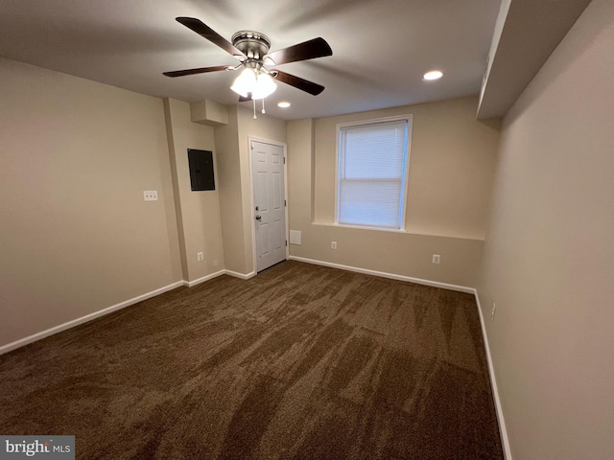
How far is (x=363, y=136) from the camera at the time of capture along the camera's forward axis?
3619 millimetres

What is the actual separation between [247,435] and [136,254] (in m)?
2.39

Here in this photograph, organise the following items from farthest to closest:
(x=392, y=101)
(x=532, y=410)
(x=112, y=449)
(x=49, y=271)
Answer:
(x=392, y=101) → (x=49, y=271) → (x=112, y=449) → (x=532, y=410)

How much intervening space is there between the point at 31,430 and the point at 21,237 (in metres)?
1.52

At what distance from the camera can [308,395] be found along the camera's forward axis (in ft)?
5.45

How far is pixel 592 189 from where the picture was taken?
0.83m

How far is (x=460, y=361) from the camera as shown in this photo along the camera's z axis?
197 cm

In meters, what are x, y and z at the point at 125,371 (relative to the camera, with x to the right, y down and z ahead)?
(-1.39, 1.08, 1.87)

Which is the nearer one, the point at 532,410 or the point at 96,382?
the point at 532,410

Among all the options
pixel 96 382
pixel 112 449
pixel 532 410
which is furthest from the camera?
pixel 96 382

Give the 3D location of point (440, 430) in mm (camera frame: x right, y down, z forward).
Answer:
(783, 1176, 1430)

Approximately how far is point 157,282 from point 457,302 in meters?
3.70

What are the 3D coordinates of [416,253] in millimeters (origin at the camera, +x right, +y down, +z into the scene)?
(1523, 326, 3387)

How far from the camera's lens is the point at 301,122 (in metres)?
3.92

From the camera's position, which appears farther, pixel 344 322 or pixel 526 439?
pixel 344 322

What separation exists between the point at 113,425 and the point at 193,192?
8.11 ft

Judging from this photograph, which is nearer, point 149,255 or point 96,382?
point 96,382

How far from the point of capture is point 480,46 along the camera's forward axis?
5.65ft

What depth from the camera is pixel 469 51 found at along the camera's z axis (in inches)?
70.7

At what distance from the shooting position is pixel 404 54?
1846mm

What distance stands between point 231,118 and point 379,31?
87.0 inches

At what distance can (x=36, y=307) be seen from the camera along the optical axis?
220 cm

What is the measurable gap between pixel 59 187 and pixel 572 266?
11.6ft
